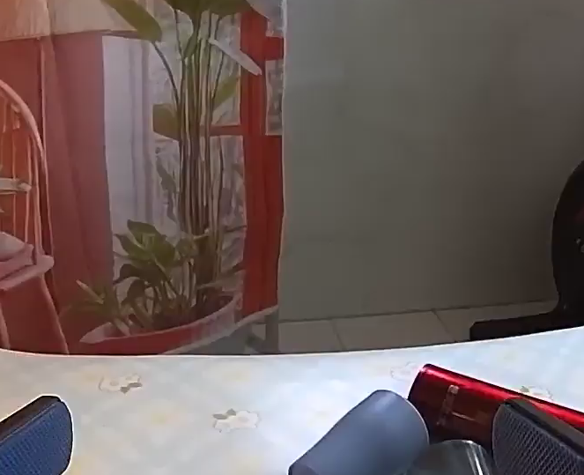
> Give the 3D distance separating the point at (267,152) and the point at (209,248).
Around 8.5 inches
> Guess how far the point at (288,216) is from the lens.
Around 64.3 inches
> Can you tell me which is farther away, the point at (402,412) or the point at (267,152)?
The point at (267,152)
